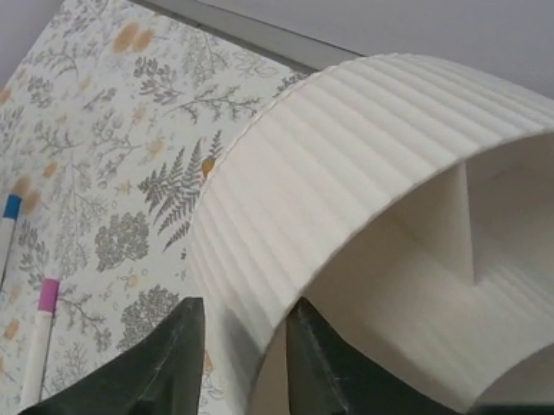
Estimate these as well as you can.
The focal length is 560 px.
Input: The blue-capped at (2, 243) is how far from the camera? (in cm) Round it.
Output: Estimated at 55 cm.
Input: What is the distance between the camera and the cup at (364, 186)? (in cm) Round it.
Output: I'd estimate 13 cm.
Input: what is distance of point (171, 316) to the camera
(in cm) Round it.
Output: I'd say 12 cm.
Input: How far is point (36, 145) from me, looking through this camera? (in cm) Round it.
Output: Estimated at 62 cm.
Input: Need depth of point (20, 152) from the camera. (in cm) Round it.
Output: Roughly 64 cm from the viewpoint.
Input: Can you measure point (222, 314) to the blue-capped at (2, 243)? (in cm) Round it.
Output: 47 cm
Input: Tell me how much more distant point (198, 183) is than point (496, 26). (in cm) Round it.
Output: 15 cm more distance.
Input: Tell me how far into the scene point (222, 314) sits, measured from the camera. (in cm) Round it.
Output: Around 15 cm.
